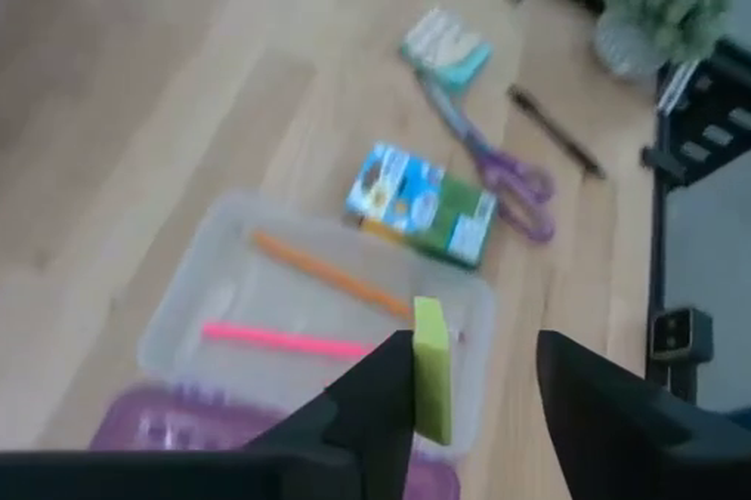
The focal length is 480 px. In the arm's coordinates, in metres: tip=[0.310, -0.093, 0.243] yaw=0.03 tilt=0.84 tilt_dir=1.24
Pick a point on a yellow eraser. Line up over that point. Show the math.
Yellow eraser: at (429, 339)
Going straight down, the gripper lands at: (314, 441)
Gap right in the image ≈ -0.014 m, ignoring height (the point only appears right of the landing spot because of the viewpoint)
Gap up in the image ≈ 0.001 m
Image right, in the arm's axes = (cos(yaw), sin(yaw)) = (cos(0.03), sin(0.03)) = (1.000, 0.030)
Image up, in the arm's axes = (-sin(yaw), cos(yaw)) = (-0.030, 1.000)
Move = gap right × image right + gap up × image up = -0.014 × (1.000, 0.030) + 0.001 × (-0.030, 1.000) = (-0.014, 0.001) m
Target = tip + move = (0.310, -0.093) + (-0.014, 0.001) = (0.296, -0.092) m
Length of the move = √((-0.014)² + 0.001²) = 0.014 m
Already lined up (within 0.02 m)? 0.014 < 0.02, so yes
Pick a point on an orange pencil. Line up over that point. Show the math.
Orange pencil: at (281, 252)
Going straight down, the gripper lands at: (314, 441)
Gap right in the image ≈ -0.039 m
Gap up in the image ≈ 0.131 m
Image right, in the arm's axes = (cos(yaw), sin(yaw)) = (cos(0.03), sin(0.03)) = (1.000, 0.030)
Image up, in the arm's axes = (-sin(yaw), cos(yaw)) = (-0.030, 1.000)
Move = gap right × image right + gap up × image up = -0.039 × (1.000, 0.030) + 0.131 × (-0.030, 1.000) = (-0.043, 0.130) m
Target = tip + move = (0.310, -0.093) + (-0.043, 0.130) = (0.267, 0.037) m
Length of the move = √((-0.043)² + 0.130²) = 0.137 m
Already lined up (within 0.02 m)? 0.137 ≥ 0.02, so no
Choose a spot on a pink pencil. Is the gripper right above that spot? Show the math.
Pink pencil: at (216, 330)
Going straight down, the gripper lands at: (314, 441)
Gap right in the image ≈ -0.073 m
Gap up in the image ≈ 0.067 m
Image right, in the arm's axes = (cos(yaw), sin(yaw)) = (cos(0.03), sin(0.03)) = (1.000, 0.030)
Image up, in the arm's axes = (-sin(yaw), cos(yaw)) = (-0.030, 1.000)
Move = gap right × image right + gap up × image up = -0.073 × (1.000, 0.030) + 0.067 × (-0.030, 1.000) = (-0.075, 0.065) m
Target = tip + move = (0.310, -0.093) + (-0.075, 0.065) = (0.235, -0.028) m
Length of the move = √((-0.075)² + 0.065²) = 0.099 m
Lined up (within 0.02 m)? 0.099 ≥ 0.02, so no
